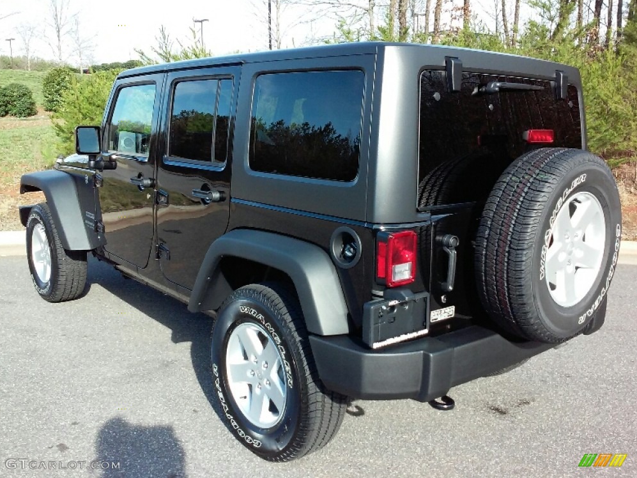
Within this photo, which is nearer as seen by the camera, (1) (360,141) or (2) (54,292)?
(1) (360,141)

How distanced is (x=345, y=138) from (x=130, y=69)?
2429mm

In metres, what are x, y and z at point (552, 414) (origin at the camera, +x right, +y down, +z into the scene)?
(1.31, 0.98, 3.40)

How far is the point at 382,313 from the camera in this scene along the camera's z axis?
93.8 inches

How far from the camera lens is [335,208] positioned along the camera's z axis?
2535 millimetres

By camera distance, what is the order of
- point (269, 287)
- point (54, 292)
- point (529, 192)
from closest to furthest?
1. point (529, 192)
2. point (269, 287)
3. point (54, 292)

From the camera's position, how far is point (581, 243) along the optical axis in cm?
273

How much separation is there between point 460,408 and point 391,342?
50.1 inches

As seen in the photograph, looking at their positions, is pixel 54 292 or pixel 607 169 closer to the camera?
pixel 607 169

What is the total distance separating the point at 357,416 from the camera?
3.28 metres

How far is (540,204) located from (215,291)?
1722mm

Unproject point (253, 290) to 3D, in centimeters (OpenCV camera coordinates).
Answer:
(-30, 24, 285)

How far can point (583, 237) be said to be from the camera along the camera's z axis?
2756 mm

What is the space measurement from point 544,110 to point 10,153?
14375 mm

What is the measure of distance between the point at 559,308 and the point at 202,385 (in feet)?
7.09

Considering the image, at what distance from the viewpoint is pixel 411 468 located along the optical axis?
9.44 ft

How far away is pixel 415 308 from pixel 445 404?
0.92 m

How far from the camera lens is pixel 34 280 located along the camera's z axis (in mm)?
5426

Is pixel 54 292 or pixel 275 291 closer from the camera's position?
pixel 275 291

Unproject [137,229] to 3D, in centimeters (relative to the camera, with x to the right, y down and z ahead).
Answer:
(-121, -7, 405)

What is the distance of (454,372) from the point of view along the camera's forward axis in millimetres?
2503

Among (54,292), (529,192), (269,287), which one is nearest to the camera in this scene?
(529,192)

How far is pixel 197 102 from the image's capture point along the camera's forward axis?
3.45 metres
